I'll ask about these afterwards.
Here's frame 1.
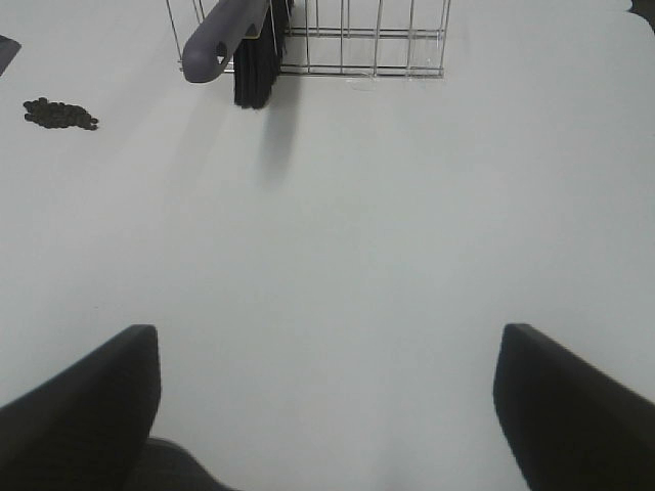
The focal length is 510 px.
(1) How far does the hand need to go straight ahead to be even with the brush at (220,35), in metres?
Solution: About 0.326 metres.
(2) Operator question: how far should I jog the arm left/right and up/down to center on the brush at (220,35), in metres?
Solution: Left: 0.076 metres; up: 0.069 metres.
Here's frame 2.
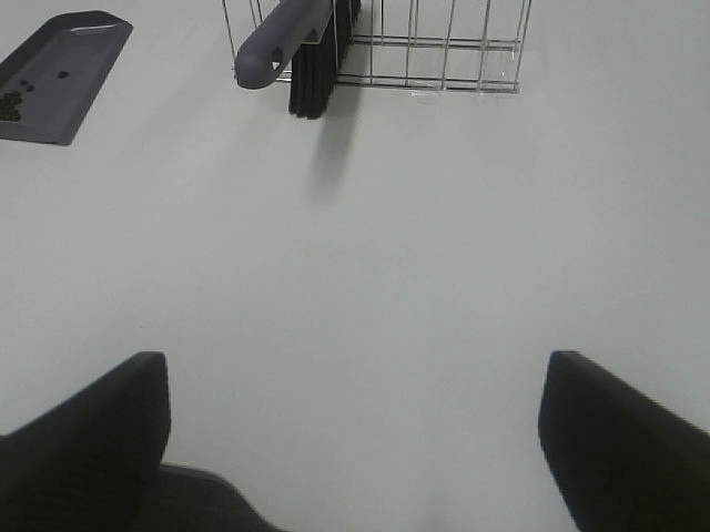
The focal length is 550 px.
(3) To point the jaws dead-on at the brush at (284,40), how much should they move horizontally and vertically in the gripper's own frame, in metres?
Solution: Left: 0.044 metres; up: 0.068 metres.
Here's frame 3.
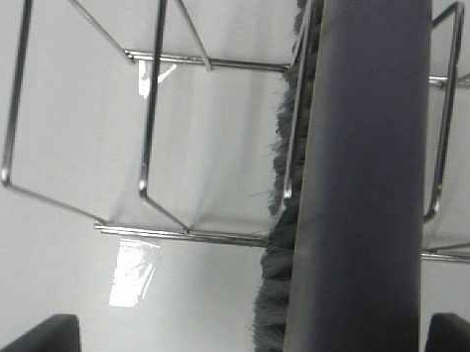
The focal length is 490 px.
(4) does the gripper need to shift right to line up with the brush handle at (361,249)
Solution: Yes.
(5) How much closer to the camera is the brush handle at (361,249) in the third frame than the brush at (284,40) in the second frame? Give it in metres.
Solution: 0.291 metres.
